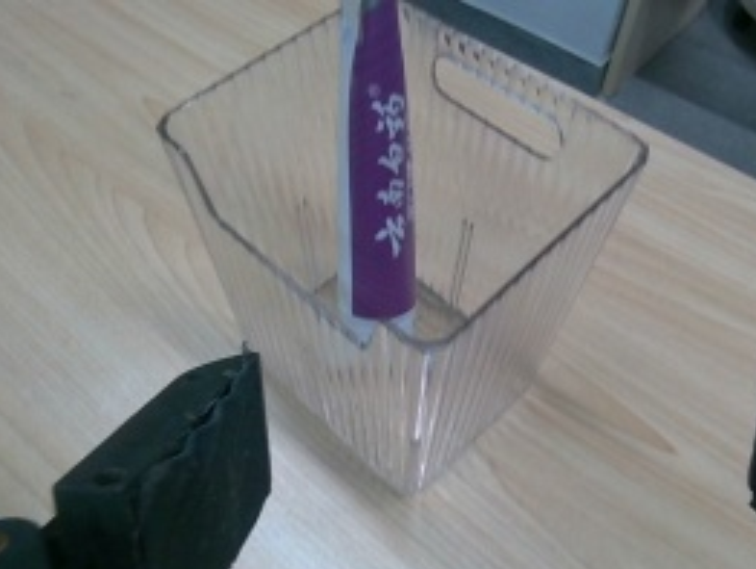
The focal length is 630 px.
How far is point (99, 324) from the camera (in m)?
0.257
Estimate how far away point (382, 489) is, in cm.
23.0
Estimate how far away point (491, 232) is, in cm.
23.7
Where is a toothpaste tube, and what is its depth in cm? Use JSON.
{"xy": [376, 223], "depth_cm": 21.0}
